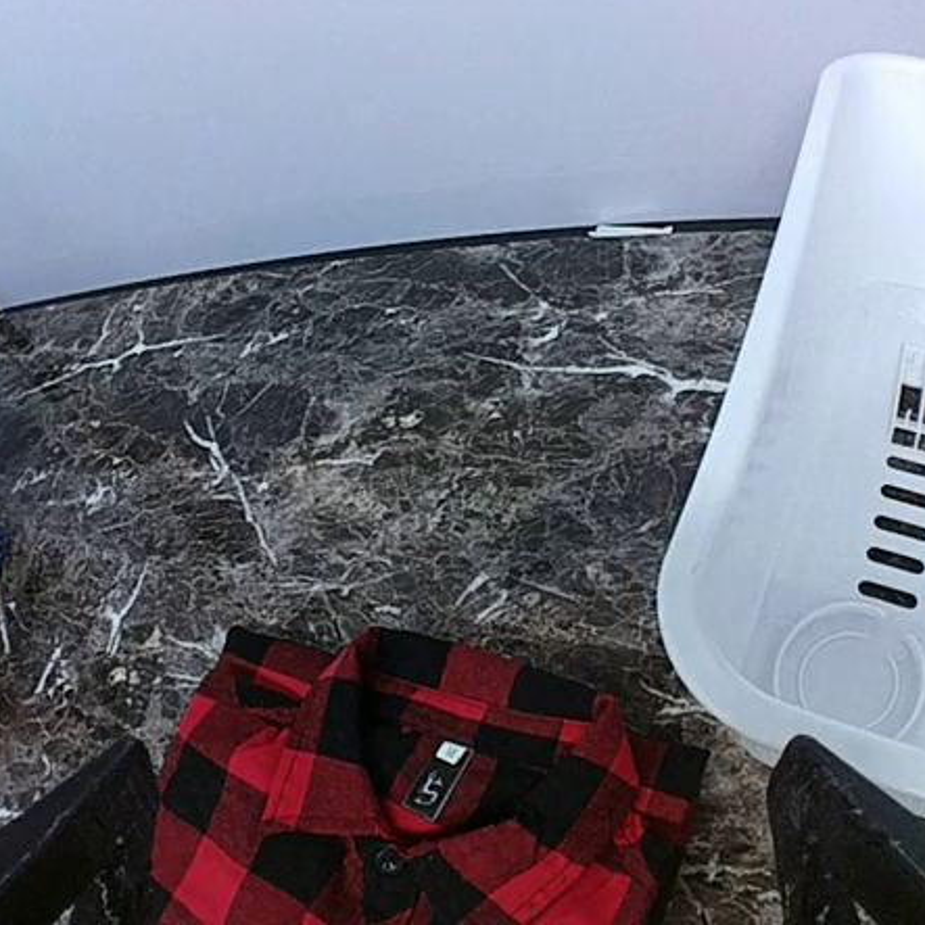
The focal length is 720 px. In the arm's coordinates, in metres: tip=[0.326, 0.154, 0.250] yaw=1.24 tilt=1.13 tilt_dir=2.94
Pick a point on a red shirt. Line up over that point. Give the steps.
Red shirt: pixel (408, 777)
Spot straight below the gripper: (597, 860)
Error right in the picture ≈ -0.081 m
Error up in the picture ≈ 0.042 m
Picture right, in the arm's axes = (cos(yaw), sin(yaw)) = (cos(1.24), sin(1.24)) = (0.325, 0.946)
Picture up, in the arm's axes = (-sin(yaw), cos(yaw)) = (-0.946, 0.325)
Move = error right × picture right + error up × picture up = -0.081 × (0.325, 0.946) + 0.042 × (-0.946, 0.325) = (-0.066, -0.063) m
Goal = tip + move = (0.326, 0.154) + (-0.066, -0.063) = (0.260, 0.091) m
Length of the move = √((-0.066)² + (-0.063)²) = 0.091 m
Lined up before moving (within 0.02 m)? 0.091 ≥ 0.02, so no
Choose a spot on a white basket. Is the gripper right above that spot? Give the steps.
White basket: pixel (905, 579)
Spot straight below the gripper: (597, 860)
Error right in the picture ≈ 0.157 m
Error up in the picture ≈ 0.105 m
Picture right, in the arm's axes = (cos(yaw), sin(yaw)) = (cos(1.24), sin(1.24)) = (0.325, 0.946)
Picture up, in the arm's axes = (-sin(yaw), cos(yaw)) = (-0.946, 0.325)
Move = error right × picture right + error up × picture up = 0.157 × (0.325, 0.946) + 0.105 × (-0.946, 0.325) = (-0.048, 0.183) m
Goal = tip + move = (0.326, 0.154) + (-0.048, 0.183) = (0.278, 0.337) m
Length of the move = √((-0.048)² + 0.183²) = 0.189 m
Lined up (within 0.02 m)? 0.189 ≥ 0.02, so no
